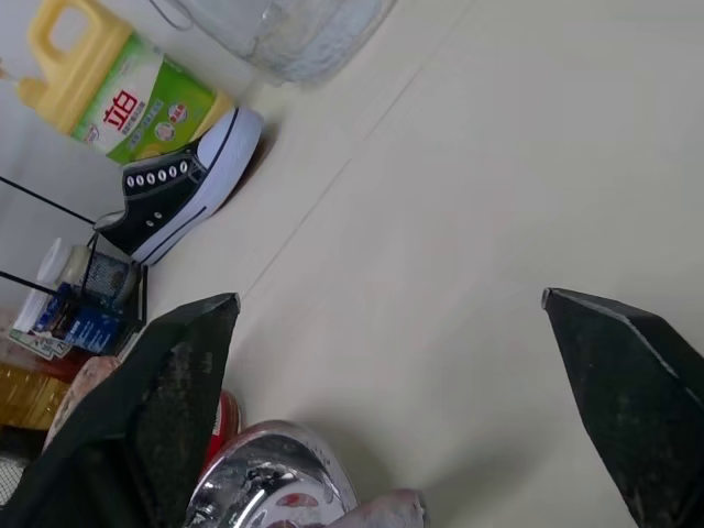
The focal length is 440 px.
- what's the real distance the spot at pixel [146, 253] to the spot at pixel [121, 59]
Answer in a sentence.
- A straight line from the spot at pixel [146, 253] to the spot at pixel [121, 59] would be 8.5 in long.
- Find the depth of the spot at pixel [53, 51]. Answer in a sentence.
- The range from the camera to the spot at pixel [53, 51] is 17.9 in.
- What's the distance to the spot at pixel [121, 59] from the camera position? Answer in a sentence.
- Relative to the camera, the spot at pixel [121, 59] sits at a depth of 17.8 in.
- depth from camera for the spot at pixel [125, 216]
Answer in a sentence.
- The spot at pixel [125, 216] is at a depth of 19.6 in.
